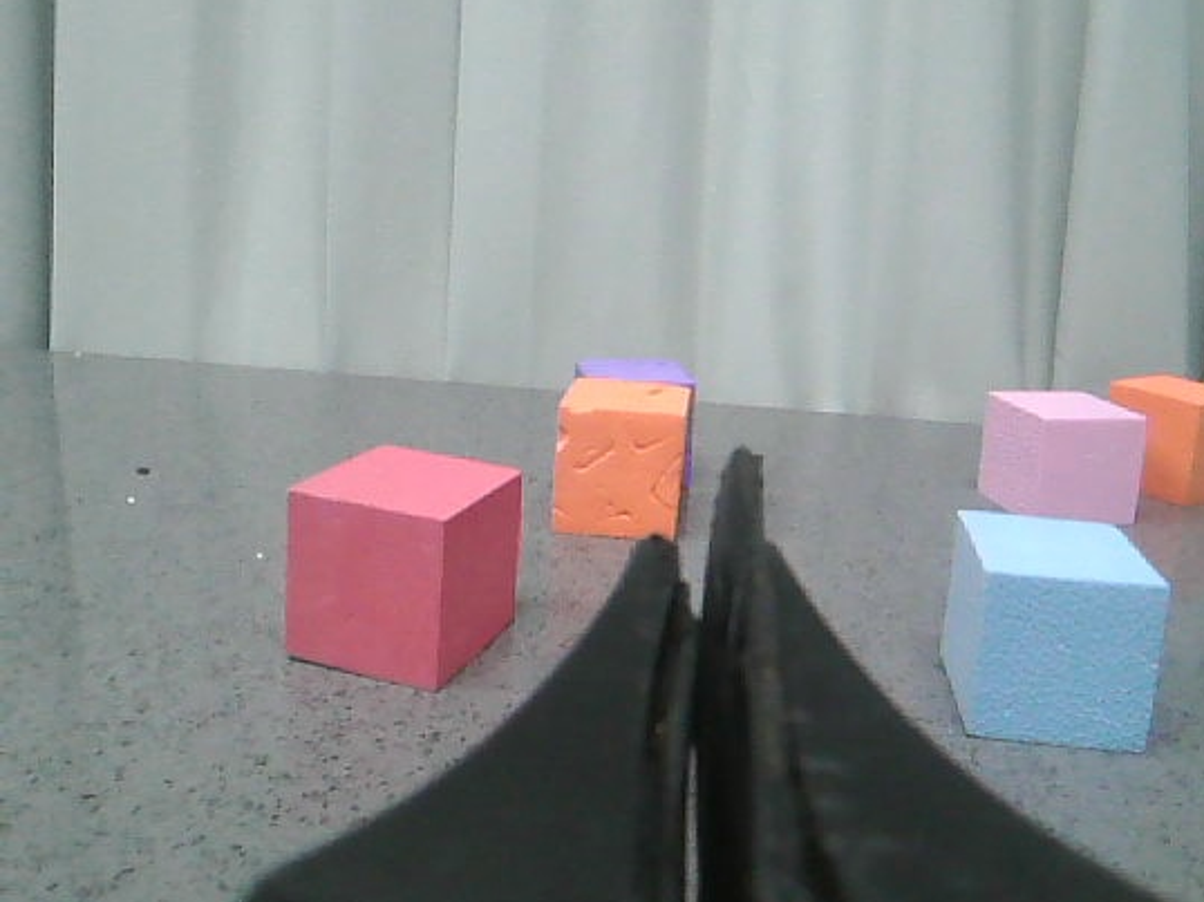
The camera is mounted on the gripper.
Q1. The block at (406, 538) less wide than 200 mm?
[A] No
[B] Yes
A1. [B]

